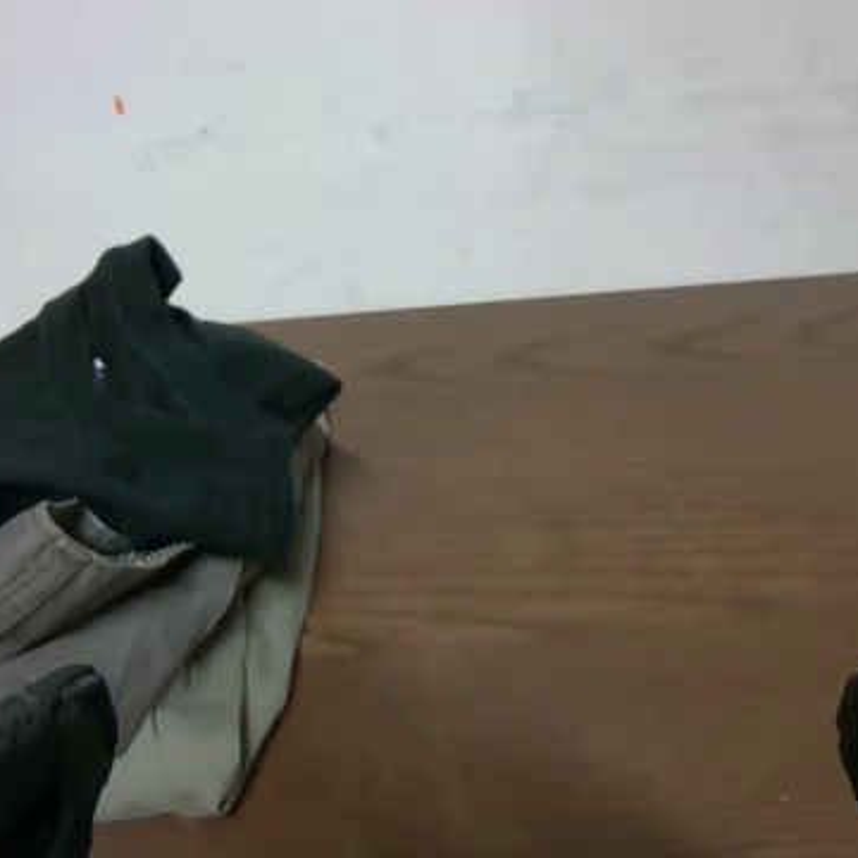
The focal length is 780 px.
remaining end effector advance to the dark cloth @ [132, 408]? About 0.200 meters.
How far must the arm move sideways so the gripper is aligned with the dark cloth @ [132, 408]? Left: 0.134 meters.
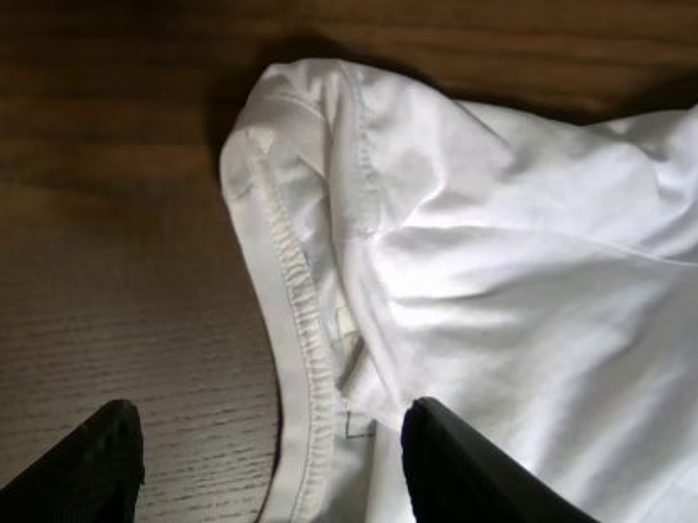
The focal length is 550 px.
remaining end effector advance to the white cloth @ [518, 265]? About 0.121 meters.
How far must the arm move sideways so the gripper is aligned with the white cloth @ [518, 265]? Right: 0.099 meters.
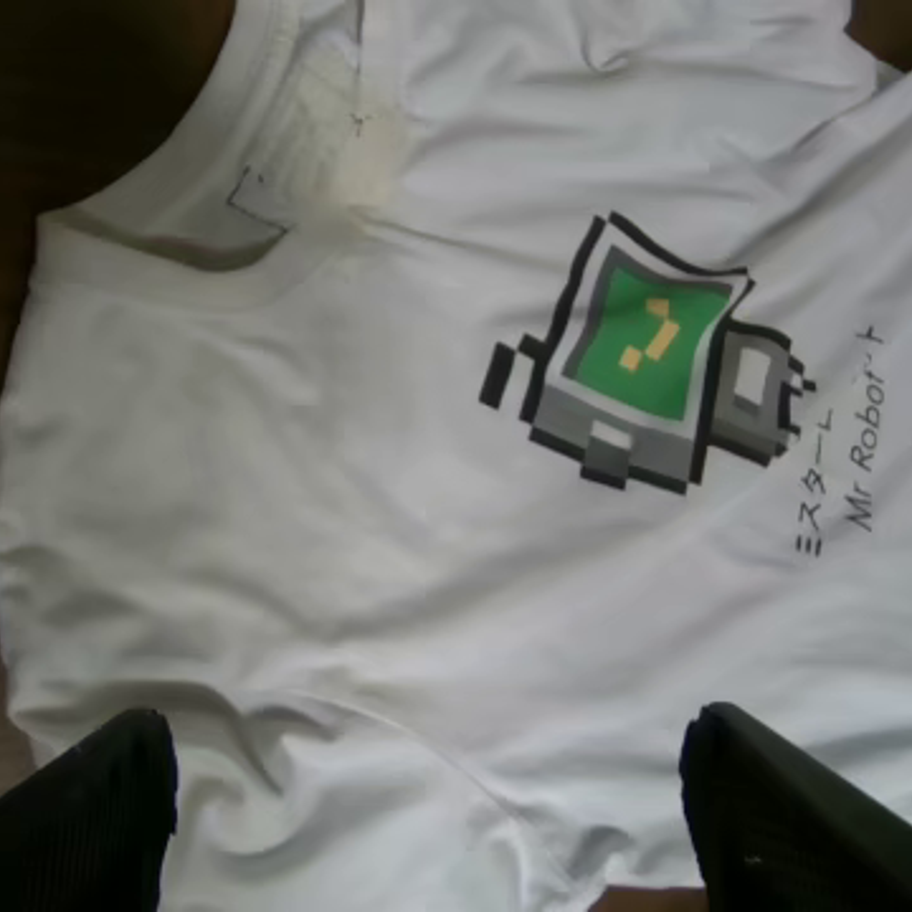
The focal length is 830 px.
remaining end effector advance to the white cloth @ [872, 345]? About 0.312 meters.
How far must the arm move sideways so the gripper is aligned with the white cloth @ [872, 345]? Right: 0.215 meters.
